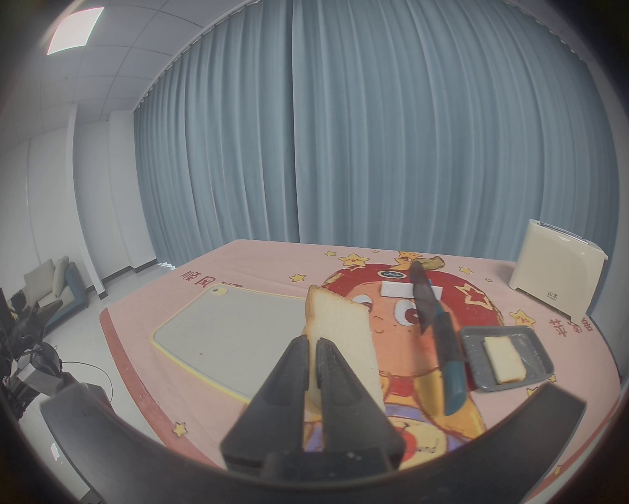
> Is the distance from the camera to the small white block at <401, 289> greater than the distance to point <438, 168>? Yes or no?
No.
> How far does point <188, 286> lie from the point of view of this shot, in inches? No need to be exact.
Relative to the camera, point <188, 286> sits at a depth of 14in.
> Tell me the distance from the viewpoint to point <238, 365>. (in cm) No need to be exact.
The estimated depth of point <238, 365> from the camera is 18cm.
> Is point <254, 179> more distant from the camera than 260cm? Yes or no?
No.
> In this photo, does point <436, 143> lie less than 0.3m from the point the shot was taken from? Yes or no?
No.
